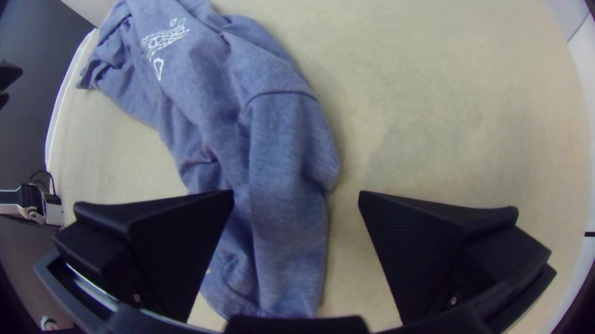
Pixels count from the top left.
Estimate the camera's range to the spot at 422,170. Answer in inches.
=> Approximately 4.6 inches
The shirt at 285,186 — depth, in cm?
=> Approximately 10.7 centimeters
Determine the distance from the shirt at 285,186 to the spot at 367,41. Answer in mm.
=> Approximately 123 millimeters
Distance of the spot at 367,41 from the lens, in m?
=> Approximately 0.145 meters
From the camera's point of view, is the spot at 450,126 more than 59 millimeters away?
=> Yes
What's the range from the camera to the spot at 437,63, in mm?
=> Approximately 128 millimeters
